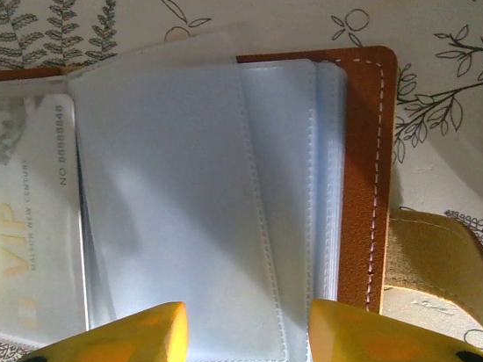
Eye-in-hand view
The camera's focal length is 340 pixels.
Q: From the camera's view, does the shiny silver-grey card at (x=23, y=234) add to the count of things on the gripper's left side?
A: yes
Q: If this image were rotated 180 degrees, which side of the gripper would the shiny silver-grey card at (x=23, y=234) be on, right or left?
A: right
